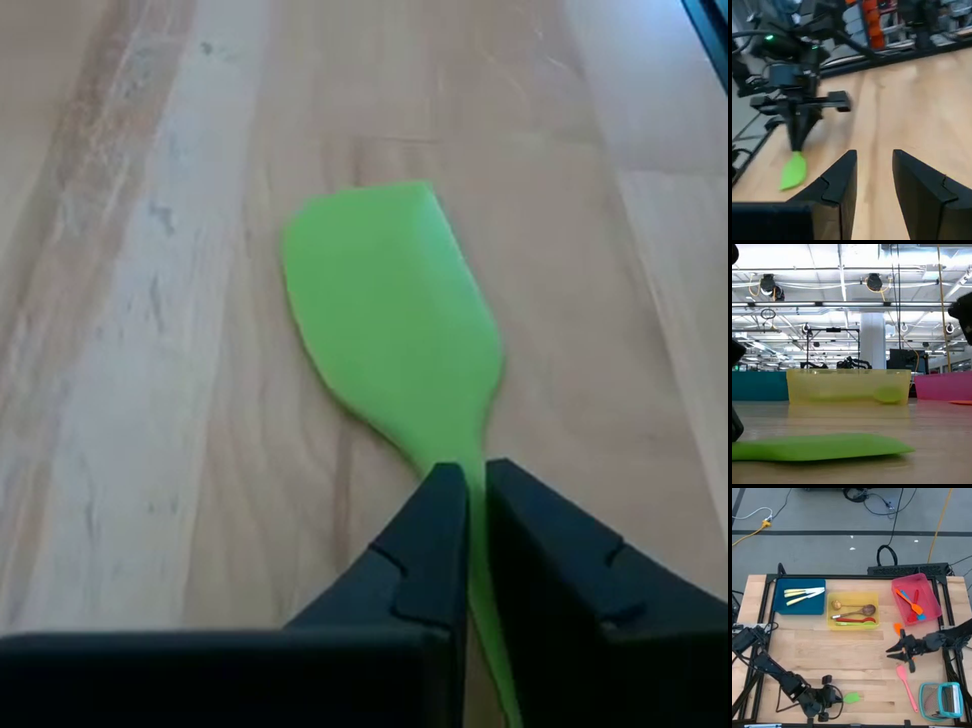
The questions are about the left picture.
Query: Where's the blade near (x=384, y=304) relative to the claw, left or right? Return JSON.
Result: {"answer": "left"}
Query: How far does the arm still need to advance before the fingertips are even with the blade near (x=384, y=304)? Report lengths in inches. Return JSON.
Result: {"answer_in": 1.1}
